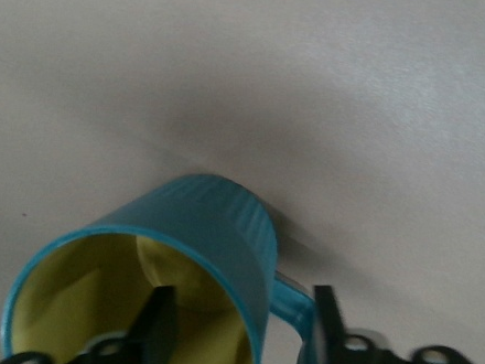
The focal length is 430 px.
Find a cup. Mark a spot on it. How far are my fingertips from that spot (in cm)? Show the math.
Where the fingertips would meet: pixel (243, 306), depth ≈ 16.4 cm
Cup: pixel (198, 236), depth ≈ 13.6 cm
Forward = object depth − fingertip depth = 13.6 − 16.4 = -2.8 cm
Right of the fingertips ≈ -1.2 cm
Down from the fingertips ≈ -3.2 cm
Straight-line distance = √(forward² + right² + down²) = √((-2.8)² + (-1.2)² + (-3.2)²) = 4.4 cm
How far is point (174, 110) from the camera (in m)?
0.21
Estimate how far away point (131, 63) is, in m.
0.21
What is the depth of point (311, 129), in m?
0.20
